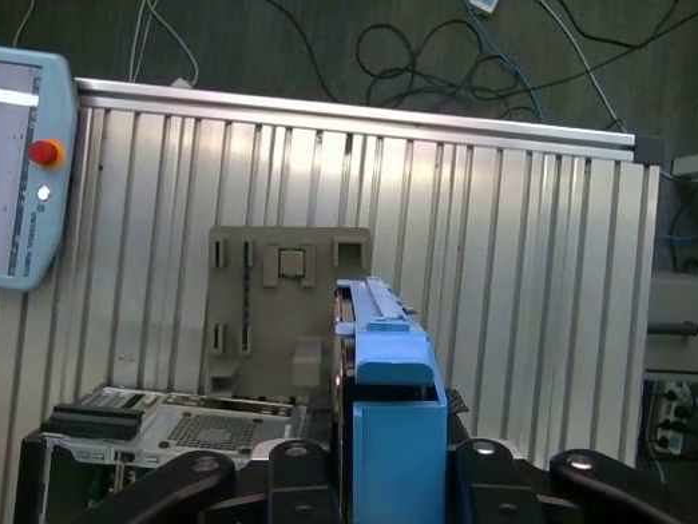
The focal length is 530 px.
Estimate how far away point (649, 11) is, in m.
1.575
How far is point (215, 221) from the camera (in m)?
0.691
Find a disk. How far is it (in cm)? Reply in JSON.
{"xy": [392, 384], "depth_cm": 12.0}
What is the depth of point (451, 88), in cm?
155.6
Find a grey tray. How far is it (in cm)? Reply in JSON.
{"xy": [276, 298], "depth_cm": 68.2}
